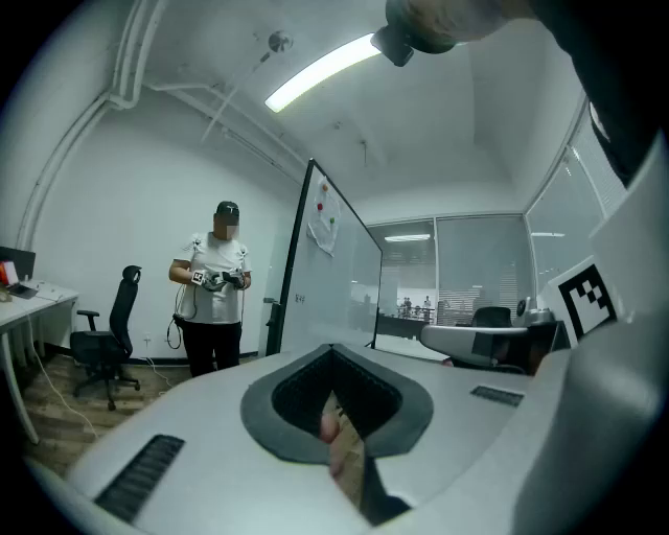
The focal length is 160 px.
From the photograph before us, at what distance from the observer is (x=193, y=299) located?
746 millimetres

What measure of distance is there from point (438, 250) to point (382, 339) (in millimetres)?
1437

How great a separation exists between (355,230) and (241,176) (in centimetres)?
225.6

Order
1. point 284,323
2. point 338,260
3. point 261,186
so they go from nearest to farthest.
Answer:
point 284,323 → point 338,260 → point 261,186

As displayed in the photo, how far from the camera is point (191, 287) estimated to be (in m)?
0.749

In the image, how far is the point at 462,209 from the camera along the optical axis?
1.796 metres

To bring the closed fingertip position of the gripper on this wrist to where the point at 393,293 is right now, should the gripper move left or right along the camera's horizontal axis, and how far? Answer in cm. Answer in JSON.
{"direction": "right", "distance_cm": 88.1}

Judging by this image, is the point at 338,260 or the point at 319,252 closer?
the point at 319,252

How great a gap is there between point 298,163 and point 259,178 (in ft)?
2.786

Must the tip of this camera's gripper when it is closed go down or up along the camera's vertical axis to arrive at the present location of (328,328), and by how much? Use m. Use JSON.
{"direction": "down", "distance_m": 0.214}

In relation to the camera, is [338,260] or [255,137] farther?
[255,137]

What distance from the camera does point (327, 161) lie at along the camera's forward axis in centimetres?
268.9

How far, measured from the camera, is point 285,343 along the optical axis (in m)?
0.454

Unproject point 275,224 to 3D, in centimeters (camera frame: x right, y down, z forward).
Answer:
(-98.7, -79.9, 263.1)

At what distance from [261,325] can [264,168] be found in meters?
2.673

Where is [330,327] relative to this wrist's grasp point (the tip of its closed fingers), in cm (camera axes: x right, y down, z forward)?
(-1.2, 21.5, 59.0)

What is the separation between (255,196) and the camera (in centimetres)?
229.0

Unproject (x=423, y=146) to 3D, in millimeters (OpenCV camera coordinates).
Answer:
(1545, -2061, 2029)

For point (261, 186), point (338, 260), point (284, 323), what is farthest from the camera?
point (261, 186)

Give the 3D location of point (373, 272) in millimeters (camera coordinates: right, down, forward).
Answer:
(359, 24, 1319)

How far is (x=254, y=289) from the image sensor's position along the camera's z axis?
2.271 m

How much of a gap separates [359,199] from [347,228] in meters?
2.208

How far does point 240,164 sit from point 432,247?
3.141 m

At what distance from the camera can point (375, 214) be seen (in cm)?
249.5

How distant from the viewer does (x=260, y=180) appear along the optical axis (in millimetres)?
2350

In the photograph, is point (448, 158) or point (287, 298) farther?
point (448, 158)

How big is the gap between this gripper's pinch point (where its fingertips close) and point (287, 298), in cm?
38.8
